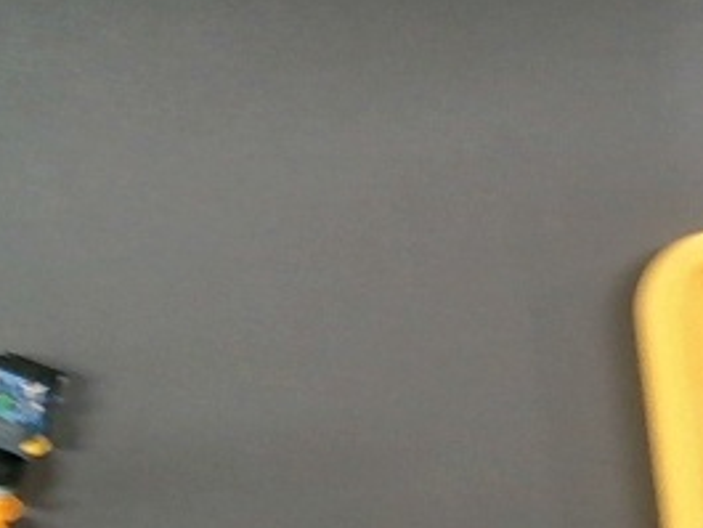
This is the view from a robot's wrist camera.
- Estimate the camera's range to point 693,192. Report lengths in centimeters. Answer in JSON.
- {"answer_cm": 49.4}
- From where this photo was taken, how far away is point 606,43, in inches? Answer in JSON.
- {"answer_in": 19.4}
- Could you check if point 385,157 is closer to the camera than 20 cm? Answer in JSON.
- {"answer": false}
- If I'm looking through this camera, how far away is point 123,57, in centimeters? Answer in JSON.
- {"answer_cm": 52.8}
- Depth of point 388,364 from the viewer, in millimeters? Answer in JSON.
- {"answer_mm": 525}
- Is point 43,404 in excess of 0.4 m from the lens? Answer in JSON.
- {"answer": true}
